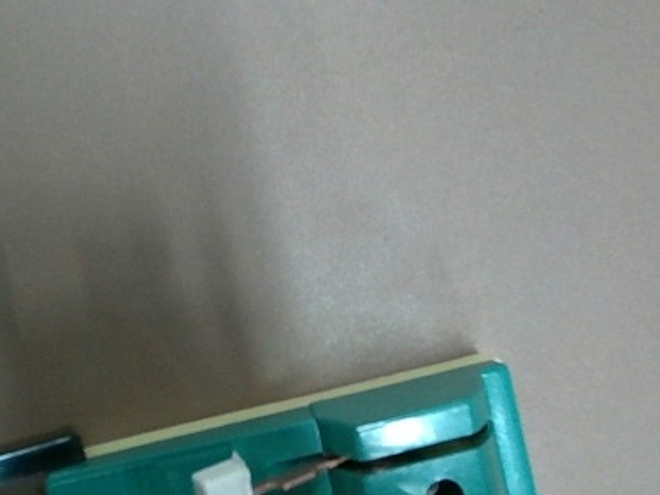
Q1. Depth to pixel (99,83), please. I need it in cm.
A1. Around 19.1 cm.

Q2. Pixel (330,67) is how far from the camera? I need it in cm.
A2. Maybe 20.0 cm.

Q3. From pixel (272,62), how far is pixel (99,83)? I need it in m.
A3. Estimated: 0.050 m.

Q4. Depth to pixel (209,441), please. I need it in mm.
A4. Around 161 mm.

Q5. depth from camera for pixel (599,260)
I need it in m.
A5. Somewhere near 0.206 m.

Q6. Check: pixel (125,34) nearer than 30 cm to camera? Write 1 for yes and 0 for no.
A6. 1

